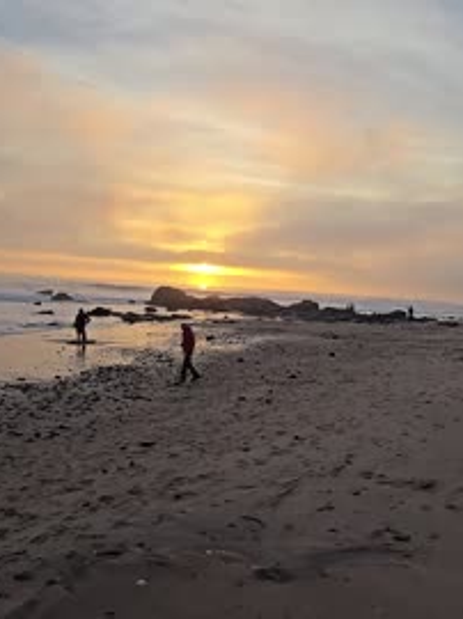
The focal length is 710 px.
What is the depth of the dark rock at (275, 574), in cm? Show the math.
Endpoints: (252, 572), (293, 576)
Physical span ≈ 33.8 cm
Span in the image = √((293 - 252)² + (576 - 572)²) = 41 px
Distance = focal length × physical span / span in the image = 710 × 33.8 / 41 = 585.3 cm
